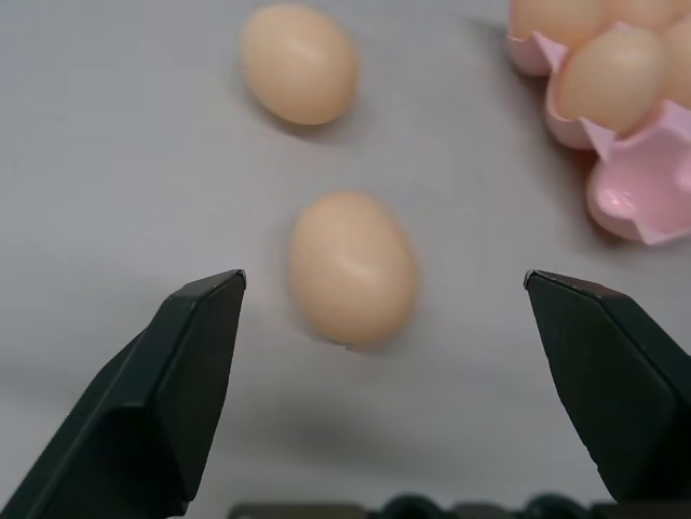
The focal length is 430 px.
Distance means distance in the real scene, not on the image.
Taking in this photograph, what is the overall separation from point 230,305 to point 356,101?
0.12 m

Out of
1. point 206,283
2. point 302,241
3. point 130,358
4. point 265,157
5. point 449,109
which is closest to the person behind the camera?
point 130,358

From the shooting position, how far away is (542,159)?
193 millimetres

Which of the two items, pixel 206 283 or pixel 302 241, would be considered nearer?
pixel 206 283

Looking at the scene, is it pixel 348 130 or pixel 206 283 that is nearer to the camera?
pixel 206 283

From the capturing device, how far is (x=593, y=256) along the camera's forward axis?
0.18 meters

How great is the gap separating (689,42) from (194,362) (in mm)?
225

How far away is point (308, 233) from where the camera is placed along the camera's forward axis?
128 mm

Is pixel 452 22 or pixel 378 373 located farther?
pixel 452 22

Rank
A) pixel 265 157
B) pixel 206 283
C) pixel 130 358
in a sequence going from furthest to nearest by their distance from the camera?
pixel 265 157
pixel 206 283
pixel 130 358

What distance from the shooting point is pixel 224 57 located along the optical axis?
17.0cm

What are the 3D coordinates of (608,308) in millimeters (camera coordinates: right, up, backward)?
(46, -8, -74)

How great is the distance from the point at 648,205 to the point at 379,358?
0.465ft

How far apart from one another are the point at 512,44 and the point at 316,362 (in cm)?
17.4

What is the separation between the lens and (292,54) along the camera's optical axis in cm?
14.0

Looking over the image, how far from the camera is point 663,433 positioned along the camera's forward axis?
6.0 centimetres

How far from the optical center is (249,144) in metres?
0.16

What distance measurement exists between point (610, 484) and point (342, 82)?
13.6 cm

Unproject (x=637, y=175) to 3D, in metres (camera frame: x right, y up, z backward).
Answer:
(0.129, 0.038, -0.185)

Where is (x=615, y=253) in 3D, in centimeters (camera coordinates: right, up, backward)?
(11.7, 0.4, -18.3)

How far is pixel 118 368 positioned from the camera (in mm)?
62

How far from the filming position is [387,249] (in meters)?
0.13
